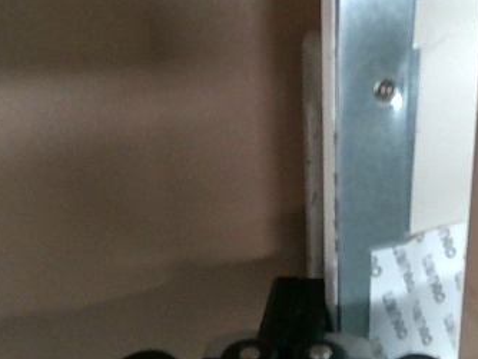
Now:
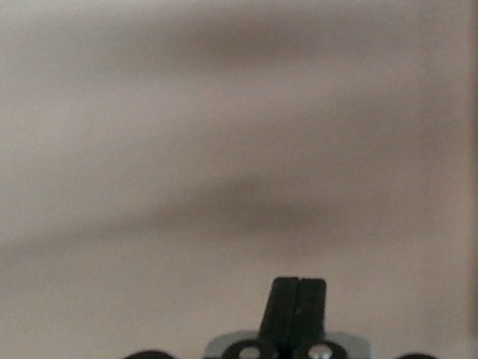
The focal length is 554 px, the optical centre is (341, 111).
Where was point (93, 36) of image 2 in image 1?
out of view
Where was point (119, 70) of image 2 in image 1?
out of view
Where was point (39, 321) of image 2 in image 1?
out of view
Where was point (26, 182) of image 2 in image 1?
out of view
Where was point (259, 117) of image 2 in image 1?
out of view
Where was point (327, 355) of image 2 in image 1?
on the gripper
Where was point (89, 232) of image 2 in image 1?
out of view
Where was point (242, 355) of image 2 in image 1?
on the gripper
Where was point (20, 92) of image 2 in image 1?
out of view
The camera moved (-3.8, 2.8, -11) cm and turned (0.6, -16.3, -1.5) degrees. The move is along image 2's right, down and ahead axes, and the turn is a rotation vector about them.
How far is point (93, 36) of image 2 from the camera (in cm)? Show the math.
Match in image 1: out of view, so can't triangulate
Depth by eye ≈ 23.0 cm
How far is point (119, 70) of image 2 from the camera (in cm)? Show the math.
Match in image 1: out of view, so can't triangulate
Depth by eye ≈ 23.5 cm
